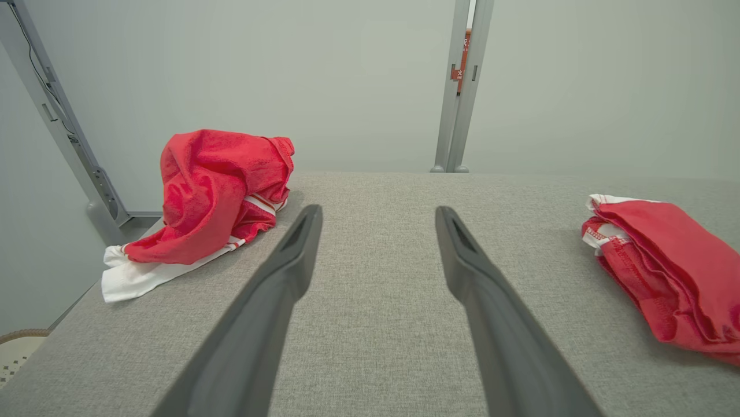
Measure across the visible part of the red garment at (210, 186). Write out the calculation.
Physical size ≈ 13.2 cm
Edge pixels: (203, 257), (216, 130)
Apparent size = sqrt((216 - 203)^2 + (257 - 130)^2) = 128 px
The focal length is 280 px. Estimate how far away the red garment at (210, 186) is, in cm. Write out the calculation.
Depth = focal length * physical size / apparent size = 280 * 13.2 / 128 = 28.9 cm
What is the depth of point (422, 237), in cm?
32.2
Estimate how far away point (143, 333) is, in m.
0.232
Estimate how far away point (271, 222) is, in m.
0.336
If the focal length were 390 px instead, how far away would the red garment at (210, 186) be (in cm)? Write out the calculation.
Depth = focal length * physical size / apparent size = 390 * 13.2 / 128 = 40.2 cm
